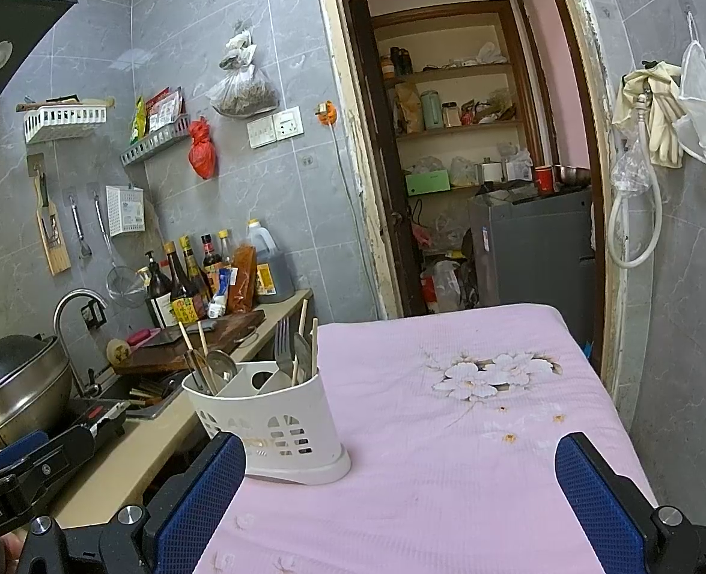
### So how far away from us is the doorway located at 473,164 in this picture? Answer "null" if you can't see it.
about 210.6 cm

### Looking at this photo, what's the depth of the caddy located at 274,424? Answer "null" if you can't see it.
about 35.6 cm

### What's the depth to the surface at 299,555?
about 26.2 cm

### Let me know the depth of the surface at 431,436.
about 40.4 cm

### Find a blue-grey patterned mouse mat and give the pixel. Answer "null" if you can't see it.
null

